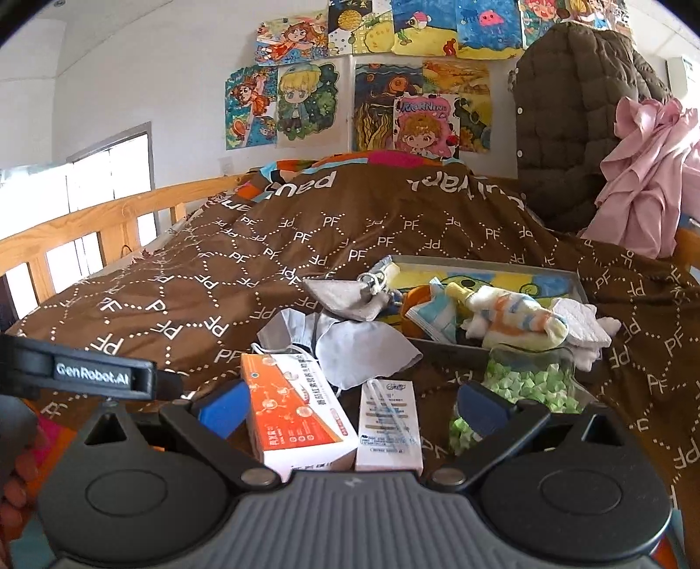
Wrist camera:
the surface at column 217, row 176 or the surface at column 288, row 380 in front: surface at column 288, row 380
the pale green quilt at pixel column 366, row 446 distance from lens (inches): Not found.
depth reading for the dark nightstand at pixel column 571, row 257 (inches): Not in the image.
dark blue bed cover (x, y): Not visible.
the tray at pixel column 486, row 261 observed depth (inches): 21.2
